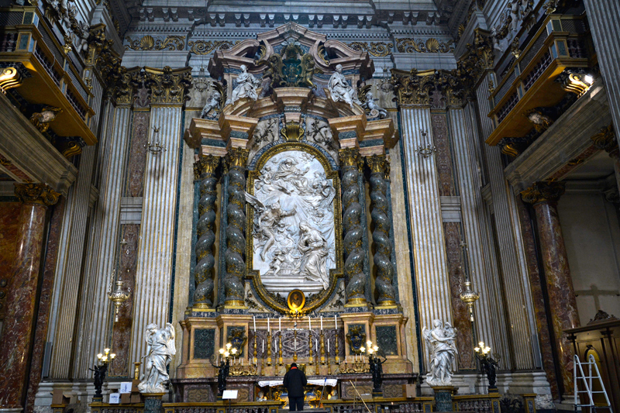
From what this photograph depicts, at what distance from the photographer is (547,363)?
10.5 meters

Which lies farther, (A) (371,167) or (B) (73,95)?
(A) (371,167)

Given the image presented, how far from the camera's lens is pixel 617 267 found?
39.5ft

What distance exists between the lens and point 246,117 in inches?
538

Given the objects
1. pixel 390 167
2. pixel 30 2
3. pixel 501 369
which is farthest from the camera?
pixel 390 167

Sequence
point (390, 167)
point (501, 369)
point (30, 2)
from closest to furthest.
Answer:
point (30, 2)
point (501, 369)
point (390, 167)

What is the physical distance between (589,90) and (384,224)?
5.66m

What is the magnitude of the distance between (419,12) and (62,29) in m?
9.67

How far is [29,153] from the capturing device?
1005 centimetres

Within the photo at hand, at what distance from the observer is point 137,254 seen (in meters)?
13.0

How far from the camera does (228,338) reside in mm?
11836

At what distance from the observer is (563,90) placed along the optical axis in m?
9.70

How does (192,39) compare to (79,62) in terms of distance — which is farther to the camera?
(192,39)

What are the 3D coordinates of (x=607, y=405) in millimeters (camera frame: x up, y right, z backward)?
(-3188, 4757, -8484)

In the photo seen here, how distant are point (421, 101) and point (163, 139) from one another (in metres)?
7.11

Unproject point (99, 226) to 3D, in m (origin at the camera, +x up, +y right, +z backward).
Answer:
(-0.50, -5.17, -13.02)

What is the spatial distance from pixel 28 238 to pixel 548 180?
10594 mm

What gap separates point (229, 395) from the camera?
8.88m

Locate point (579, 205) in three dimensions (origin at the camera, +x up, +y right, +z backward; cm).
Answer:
(2, 631, -1242)

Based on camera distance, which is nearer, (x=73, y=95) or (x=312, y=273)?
(x=73, y=95)

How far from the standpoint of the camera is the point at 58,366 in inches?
423

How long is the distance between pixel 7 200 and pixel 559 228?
11.9 m

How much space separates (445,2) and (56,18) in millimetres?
10109
